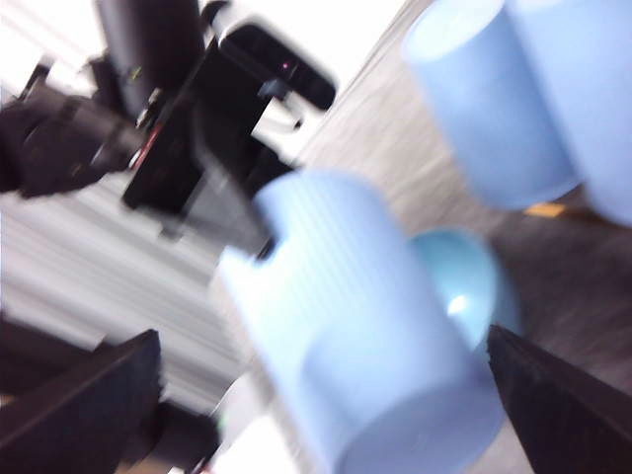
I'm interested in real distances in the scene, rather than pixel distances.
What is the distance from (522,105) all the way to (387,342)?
149 mm

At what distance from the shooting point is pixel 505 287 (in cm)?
23.4

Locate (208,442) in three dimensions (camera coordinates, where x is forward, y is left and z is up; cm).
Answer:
(44.3, 11.4, -20.5)

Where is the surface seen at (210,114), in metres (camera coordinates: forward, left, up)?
(0.208, 0.053, 0.057)

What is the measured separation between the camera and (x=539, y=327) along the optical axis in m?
0.253

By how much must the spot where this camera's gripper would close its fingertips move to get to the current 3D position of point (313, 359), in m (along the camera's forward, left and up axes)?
(0.006, 0.004, -0.007)

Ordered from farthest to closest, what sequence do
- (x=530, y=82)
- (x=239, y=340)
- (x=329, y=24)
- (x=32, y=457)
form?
(x=329, y=24), (x=239, y=340), (x=530, y=82), (x=32, y=457)

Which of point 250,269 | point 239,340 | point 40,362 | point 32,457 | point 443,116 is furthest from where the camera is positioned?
point 239,340

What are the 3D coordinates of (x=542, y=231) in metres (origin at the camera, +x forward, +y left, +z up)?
(0.289, -0.141, 0.003)

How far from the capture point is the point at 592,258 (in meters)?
0.252

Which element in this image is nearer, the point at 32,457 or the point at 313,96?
the point at 32,457

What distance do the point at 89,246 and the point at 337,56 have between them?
1068 millimetres

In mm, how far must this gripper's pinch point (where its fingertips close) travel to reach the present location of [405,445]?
37

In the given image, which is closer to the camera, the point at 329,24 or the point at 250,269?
the point at 250,269

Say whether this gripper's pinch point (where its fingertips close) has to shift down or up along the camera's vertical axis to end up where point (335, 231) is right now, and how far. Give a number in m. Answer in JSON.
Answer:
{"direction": "up", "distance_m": 0.031}

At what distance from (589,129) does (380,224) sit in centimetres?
9.7

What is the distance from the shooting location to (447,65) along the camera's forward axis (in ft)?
0.691

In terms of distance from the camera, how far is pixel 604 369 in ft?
0.703

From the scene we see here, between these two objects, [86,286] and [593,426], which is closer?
[593,426]

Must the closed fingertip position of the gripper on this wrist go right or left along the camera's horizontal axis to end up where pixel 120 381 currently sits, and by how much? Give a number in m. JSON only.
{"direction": "left", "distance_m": 0.047}

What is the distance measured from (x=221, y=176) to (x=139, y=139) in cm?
9.6

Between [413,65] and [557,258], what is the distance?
144 millimetres

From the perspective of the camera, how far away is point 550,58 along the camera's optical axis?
166 mm

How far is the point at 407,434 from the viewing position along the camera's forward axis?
124mm

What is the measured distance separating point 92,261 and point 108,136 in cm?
142.0

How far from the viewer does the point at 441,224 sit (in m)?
0.374

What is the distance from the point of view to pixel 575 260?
260mm
